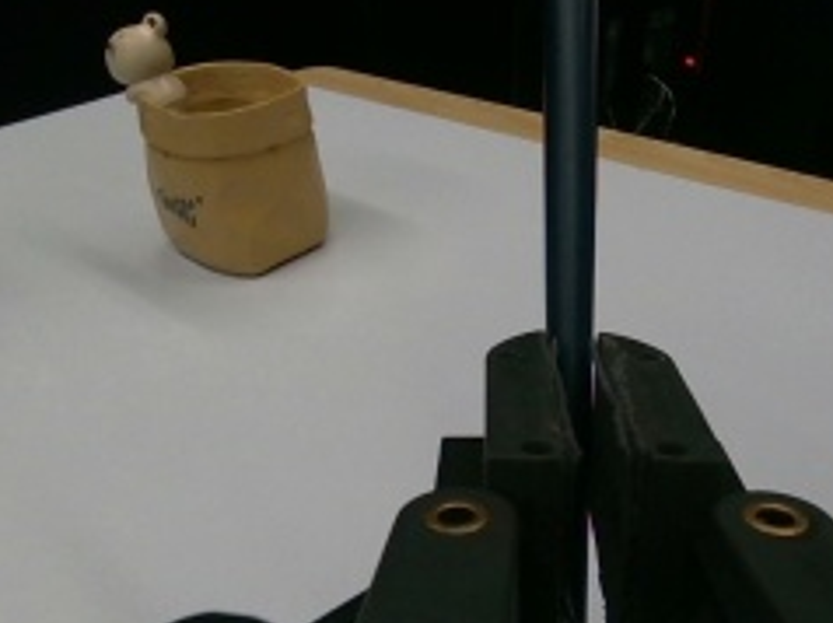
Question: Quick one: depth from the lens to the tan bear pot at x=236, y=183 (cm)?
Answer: 32

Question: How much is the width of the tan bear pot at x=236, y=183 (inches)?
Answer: 3

